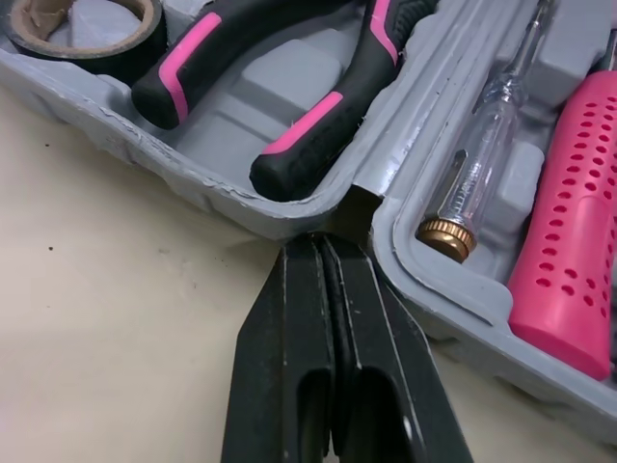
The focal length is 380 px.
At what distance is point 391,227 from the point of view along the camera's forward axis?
0.264 ft

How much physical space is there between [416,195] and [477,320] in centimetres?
2.9

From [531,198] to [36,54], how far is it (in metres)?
0.13

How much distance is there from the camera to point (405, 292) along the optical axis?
74 mm

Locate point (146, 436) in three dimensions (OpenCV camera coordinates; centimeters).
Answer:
(-3.7, 4.6, 8.4)

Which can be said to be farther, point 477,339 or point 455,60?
point 455,60

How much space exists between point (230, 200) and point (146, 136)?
0.02 meters

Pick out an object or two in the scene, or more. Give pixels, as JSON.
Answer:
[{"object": "clear screwdriver", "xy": [479, 153]}]

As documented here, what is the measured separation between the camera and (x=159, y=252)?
0.336 feet

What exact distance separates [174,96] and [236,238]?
1.55 inches

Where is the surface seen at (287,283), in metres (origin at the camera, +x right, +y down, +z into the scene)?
(-0.004, 0.009, 0.068)

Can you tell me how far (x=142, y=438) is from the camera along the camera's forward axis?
0.274ft

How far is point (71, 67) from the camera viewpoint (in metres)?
0.09

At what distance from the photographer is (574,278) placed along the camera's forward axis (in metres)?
0.08

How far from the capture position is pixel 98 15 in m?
0.11

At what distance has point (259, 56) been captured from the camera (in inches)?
4.51

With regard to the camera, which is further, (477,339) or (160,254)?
(160,254)
